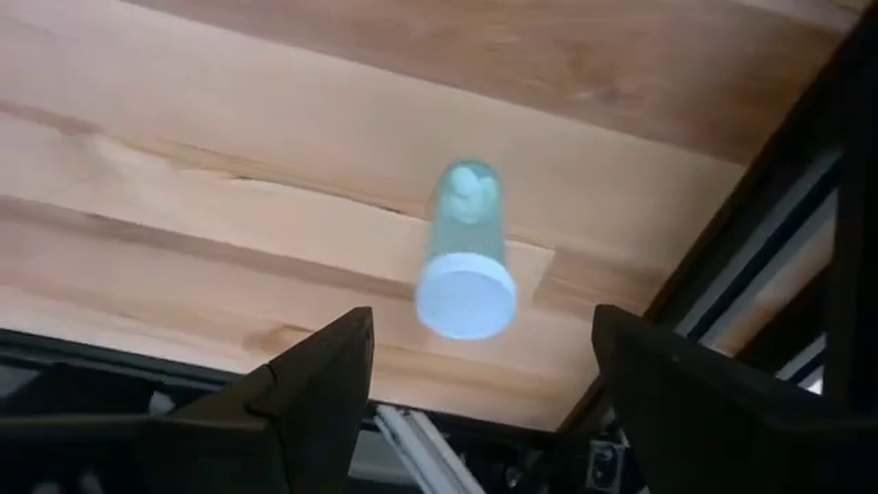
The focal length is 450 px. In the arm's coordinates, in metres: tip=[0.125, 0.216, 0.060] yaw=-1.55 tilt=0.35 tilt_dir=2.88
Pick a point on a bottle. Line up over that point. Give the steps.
Bottle: pixel (464, 297)
Going straight down, the gripper lands at: (491, 301)
Offset right in the picture ≈ -0.007 m
Offset up in the picture ≈ 0.001 m
Picture right, in the arm's axes = (cos(yaw), sin(yaw)) = (cos(-1.55), sin(-1.55)) = (0.021, -1.000)
Picture up, in the arm's axes = (-sin(yaw), cos(yaw)) = (1.000, 0.021)
Move = offset right · picture right + offset up · picture up = -0.007 · (0.021, -1.000) + 0.001 · (1.000, 0.021) = (0.001, 0.007) m
Target = tip + move = (0.125, 0.216) + (0.001, 0.007) = (0.126, 0.223) m
Distance to move = √(0.001² + 0.007²) = 0.007 m
Lined up already (within 0.02 m)? 0.007 < 0.02, so yes
